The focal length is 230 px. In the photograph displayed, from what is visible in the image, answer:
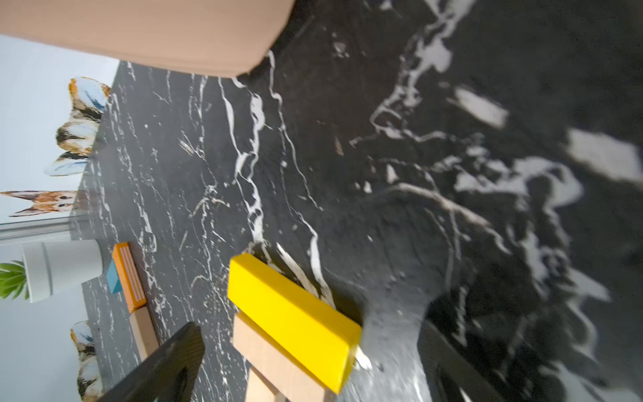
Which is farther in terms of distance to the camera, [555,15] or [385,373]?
[385,373]

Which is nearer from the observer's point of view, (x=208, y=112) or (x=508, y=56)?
(x=508, y=56)

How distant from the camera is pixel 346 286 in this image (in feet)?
0.39

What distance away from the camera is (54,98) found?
324 mm

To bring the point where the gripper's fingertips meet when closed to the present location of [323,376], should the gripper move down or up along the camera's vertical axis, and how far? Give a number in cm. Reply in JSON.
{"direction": "down", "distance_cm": 3.0}

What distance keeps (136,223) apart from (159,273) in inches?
3.03

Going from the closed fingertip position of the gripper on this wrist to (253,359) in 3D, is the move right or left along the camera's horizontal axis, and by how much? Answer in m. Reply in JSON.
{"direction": "left", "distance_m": 0.039}

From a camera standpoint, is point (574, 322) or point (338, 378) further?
point (338, 378)

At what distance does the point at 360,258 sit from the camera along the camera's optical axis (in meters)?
0.11

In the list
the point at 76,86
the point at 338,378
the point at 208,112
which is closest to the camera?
the point at 338,378

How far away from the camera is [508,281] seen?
7.9 cm

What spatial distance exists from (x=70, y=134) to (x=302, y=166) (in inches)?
19.68

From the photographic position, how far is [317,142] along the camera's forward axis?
4.70 inches

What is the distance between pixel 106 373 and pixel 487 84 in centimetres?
75.0

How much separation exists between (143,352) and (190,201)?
0.709 feet

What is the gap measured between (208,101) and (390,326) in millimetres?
185

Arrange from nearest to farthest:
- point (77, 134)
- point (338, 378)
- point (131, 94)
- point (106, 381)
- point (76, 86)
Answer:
point (338, 378) → point (131, 94) → point (76, 86) → point (77, 134) → point (106, 381)

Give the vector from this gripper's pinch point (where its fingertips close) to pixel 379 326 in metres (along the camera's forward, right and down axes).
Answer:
(0.014, 0.032, 0.005)

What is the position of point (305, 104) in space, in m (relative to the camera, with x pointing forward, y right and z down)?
(0.122, -0.004, -0.050)

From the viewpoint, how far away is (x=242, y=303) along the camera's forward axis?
14.7 centimetres

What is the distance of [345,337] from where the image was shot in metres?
0.11

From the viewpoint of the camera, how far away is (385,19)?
0.309 feet

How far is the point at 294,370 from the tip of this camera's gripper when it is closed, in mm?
49

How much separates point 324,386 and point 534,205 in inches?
4.63

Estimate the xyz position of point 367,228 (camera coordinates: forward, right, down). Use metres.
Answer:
(0.108, 0.026, 0.011)

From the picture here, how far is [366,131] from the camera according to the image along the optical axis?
0.10 meters

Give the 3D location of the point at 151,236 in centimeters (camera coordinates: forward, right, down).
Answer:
(26.5, -18.9, 3.6)
